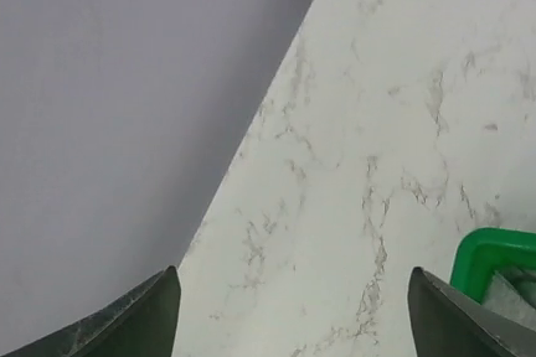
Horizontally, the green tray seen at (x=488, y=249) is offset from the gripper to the right.
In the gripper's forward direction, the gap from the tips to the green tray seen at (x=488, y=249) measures 11 centimetres.
